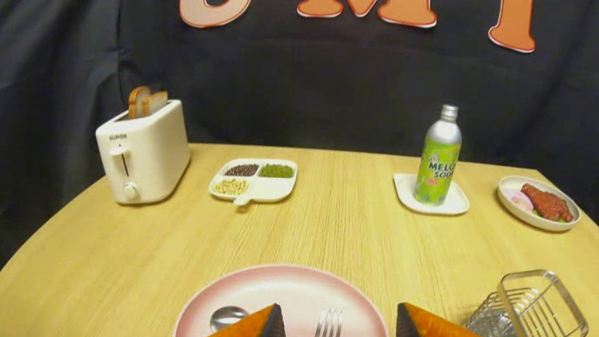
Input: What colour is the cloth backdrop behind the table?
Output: Black or very dark navy
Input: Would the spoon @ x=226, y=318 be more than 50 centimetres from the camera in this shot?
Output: No
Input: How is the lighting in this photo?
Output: The tabletop is brightly and fairly evenly lit.
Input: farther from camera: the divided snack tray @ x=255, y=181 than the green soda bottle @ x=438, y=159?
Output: Yes
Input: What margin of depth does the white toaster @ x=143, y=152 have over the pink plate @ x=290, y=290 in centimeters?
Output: 13.1
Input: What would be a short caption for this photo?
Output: Tabletop with food and kitchen items
